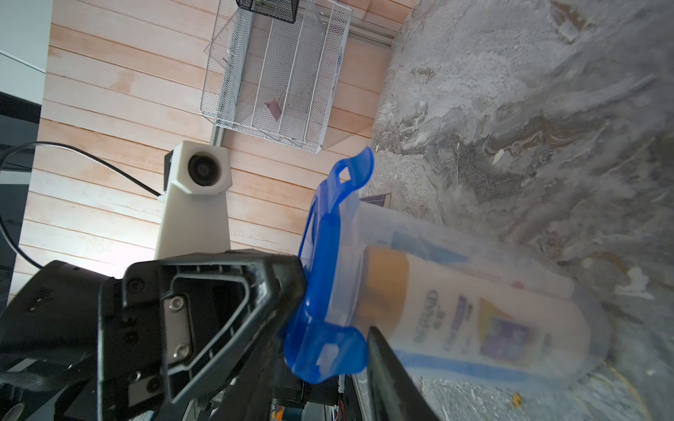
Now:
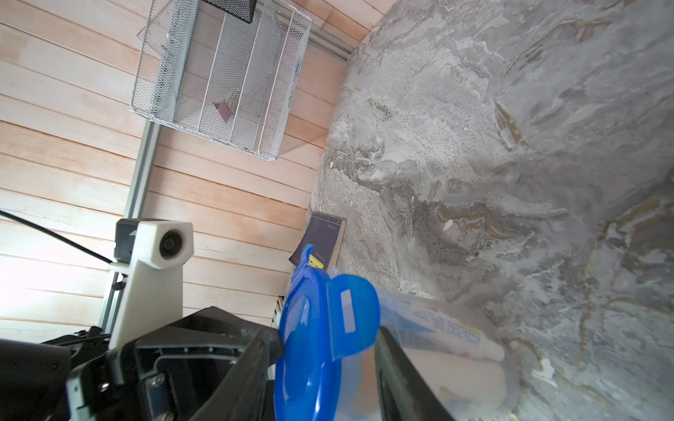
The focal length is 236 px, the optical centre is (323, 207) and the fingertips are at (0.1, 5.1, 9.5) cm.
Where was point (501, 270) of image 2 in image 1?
[566, 181]
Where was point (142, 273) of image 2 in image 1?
[175, 198]
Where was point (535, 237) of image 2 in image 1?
[611, 125]
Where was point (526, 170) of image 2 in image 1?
[594, 55]
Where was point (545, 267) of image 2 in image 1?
[628, 155]
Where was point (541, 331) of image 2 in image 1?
[626, 235]
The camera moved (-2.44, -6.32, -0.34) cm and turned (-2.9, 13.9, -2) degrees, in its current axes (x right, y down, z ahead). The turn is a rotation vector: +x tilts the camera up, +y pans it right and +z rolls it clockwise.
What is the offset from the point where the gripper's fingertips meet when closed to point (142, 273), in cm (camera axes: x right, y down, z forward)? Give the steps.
Match in image 1: (175, 198)
Lens distortion: small
With the camera's turn undone = (175, 198) rotated by (2.9, -13.9, 2) degrees = (78, 175)
Disparity in y = 175 - 273 = -98 px
Pixels from centre = 175 - 207 = -32 px
Depth = (focal length * move down - pixels from centre * move ahead) / disparity = (236 * (-6.32) - (-32) * (-0.34)) / (-98) = (-1491.52 - 10.88) / (-98) = -1502.4 / (-98) = 15.3 cm
Right of the camera: about -11.8 cm
Down from the camera: about 4.0 cm
Offset = (right, down, depth) - fingertips = (-11.8, 4.0, 15.3) - (0.1, 5.1, 9.5) = (-11.9, -1.1, 5.8) cm
Between the fingers? no
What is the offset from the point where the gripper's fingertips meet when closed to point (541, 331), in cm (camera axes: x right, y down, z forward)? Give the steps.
Match in image 1: (626, 235)
Lens distortion: small
With the camera's turn undone = (626, 235) rotated by (2.9, -13.9, 2) degrees = (507, 225)
Disparity in y = 225 - 331 = -106 px
Pixels from centre = 225 - 207 = 18 px
Depth = (focal length * move down - pixels from centre * move ahead) / disparity = (236 * (-6.32) - 18 * (-0.34)) / (-106) = (-1491.52 - (-6.12)) / (-106) = -1485.4 / (-106) = 14.0 cm
Right of the camera: about 13.0 cm
Down from the camera: about 6.9 cm
Offset = (right, down, depth) - fingertips = (13.0, 6.9, 14.0) - (0.1, 5.1, 9.5) = (12.9, 1.8, 4.5) cm
Between the fingers? no
